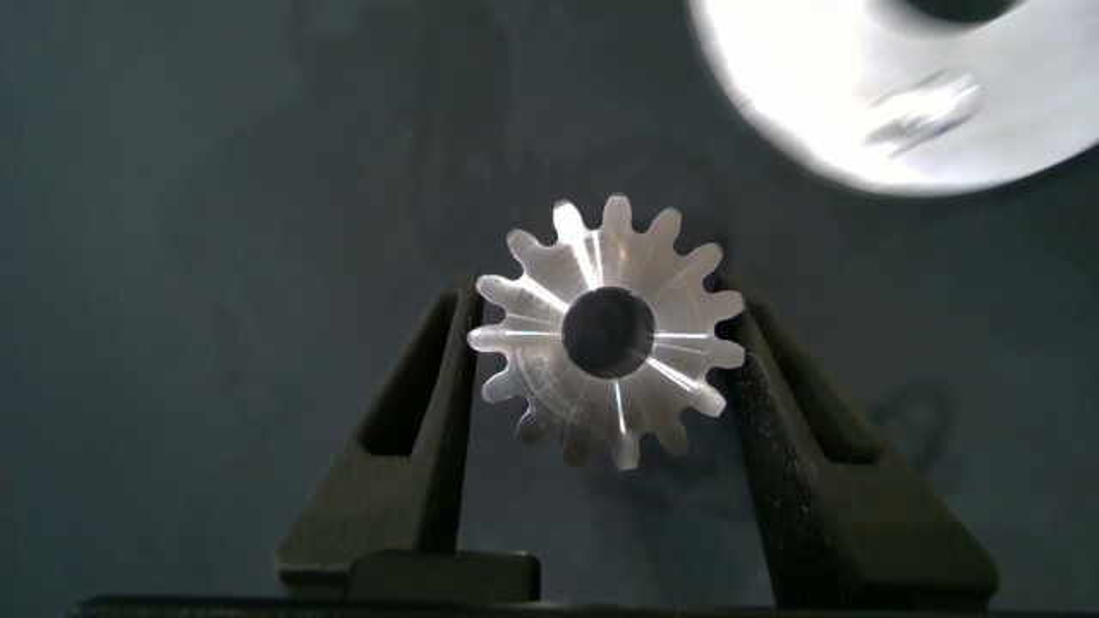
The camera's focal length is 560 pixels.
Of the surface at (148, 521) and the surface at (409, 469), the surface at (409, 469) is higher.
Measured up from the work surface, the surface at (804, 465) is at 100 millimeters.
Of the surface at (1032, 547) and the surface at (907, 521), the surface at (1032, 547) is lower.
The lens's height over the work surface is 177 millimeters.
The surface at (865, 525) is 108 millimeters above the work surface.
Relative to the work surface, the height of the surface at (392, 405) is 96 millimeters.
